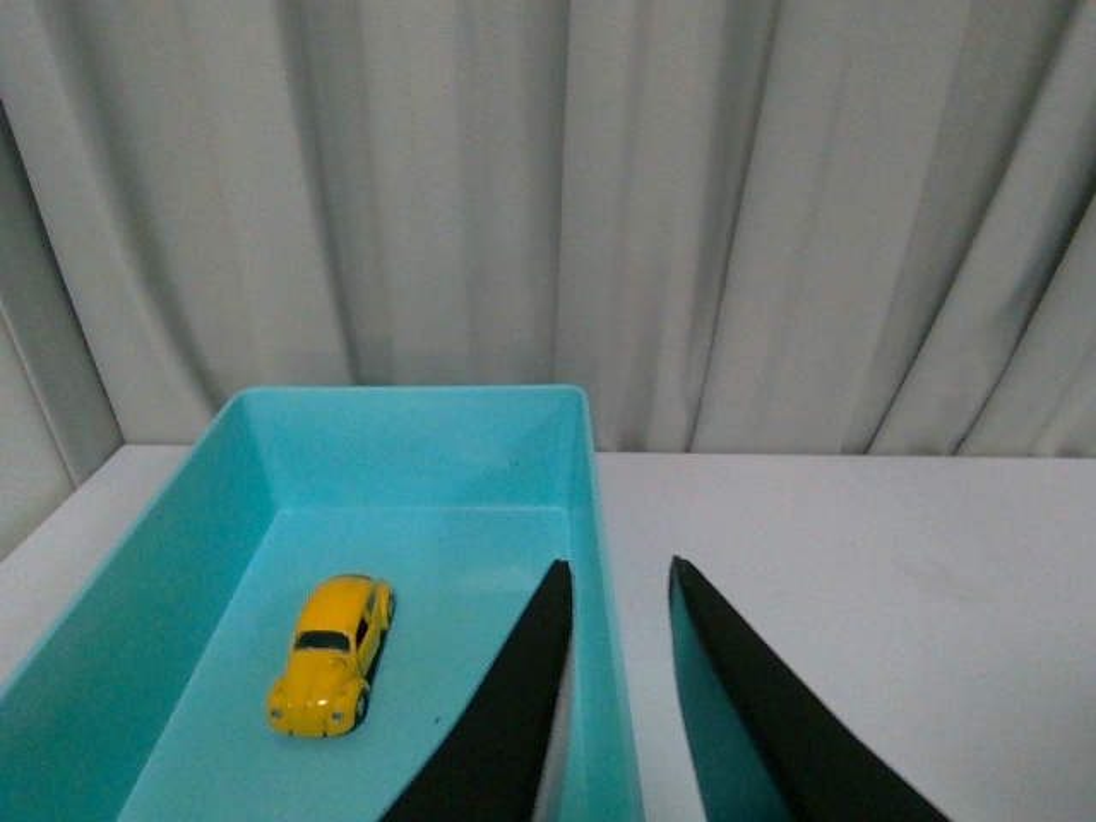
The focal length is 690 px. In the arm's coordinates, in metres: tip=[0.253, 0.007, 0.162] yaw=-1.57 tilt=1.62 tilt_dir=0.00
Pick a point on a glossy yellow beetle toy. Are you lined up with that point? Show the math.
Glossy yellow beetle toy: pixel (334, 655)
Spot straight below the gripper: below the image
Offset right in the image ≈ -0.117 m
Offset up in the image ≈ 0.184 m
Image right, in the arm's axes = (cos(yaw), sin(yaw)) = (cos(-1.57), sin(-1.57)) = (0.001, -1.000)
Image up, in the arm's axes = (-sin(yaw), cos(yaw)) = (1.000, 0.001)
Move = offset right × image right + offset up × image up = -0.117 × (0.001, -1.000) + 0.184 × (1.000, 0.001) = (0.184, 0.117) m
New position = tip + move = (0.253, 0.007) + (0.184, 0.117) = (0.437, 0.124) m
Distance to move = √(0.184² + 0.117²) = 0.218 m
Lined up (within 0.02 m)? 0.218 ≥ 0.02, so no
